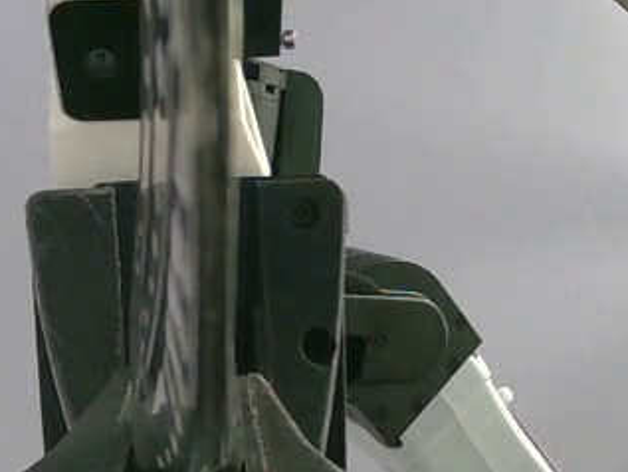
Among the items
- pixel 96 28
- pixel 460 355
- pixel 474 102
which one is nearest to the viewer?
pixel 96 28

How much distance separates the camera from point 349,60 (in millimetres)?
807

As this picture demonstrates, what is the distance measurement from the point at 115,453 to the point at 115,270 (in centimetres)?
11.2

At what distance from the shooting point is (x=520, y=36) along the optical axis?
2.827ft

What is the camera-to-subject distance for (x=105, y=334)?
201 millimetres

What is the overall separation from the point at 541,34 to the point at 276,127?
2.057 feet

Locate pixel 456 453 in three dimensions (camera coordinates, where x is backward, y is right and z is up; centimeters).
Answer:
(-35.6, 5.7, -9.0)

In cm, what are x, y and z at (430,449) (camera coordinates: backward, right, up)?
(-34.9, 4.6, -8.6)

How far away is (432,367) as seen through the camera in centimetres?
32.6

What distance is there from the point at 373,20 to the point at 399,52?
38 millimetres

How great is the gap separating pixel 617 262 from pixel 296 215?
2.377ft

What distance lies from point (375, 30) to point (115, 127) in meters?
0.613

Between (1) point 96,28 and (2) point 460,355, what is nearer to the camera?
(1) point 96,28

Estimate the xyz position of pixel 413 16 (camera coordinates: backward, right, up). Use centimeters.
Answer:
(-83.0, 8.9, 20.5)

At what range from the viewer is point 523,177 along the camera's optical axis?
0.852 m

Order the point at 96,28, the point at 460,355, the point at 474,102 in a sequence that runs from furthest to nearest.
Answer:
the point at 474,102, the point at 460,355, the point at 96,28

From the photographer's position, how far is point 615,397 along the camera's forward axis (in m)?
0.865

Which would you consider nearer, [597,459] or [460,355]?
[460,355]

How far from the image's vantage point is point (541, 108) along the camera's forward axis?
2.832 ft

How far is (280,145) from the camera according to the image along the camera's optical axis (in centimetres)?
31.0

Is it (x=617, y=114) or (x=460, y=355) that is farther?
(x=617, y=114)

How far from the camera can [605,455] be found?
85.7cm

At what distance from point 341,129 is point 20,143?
289mm
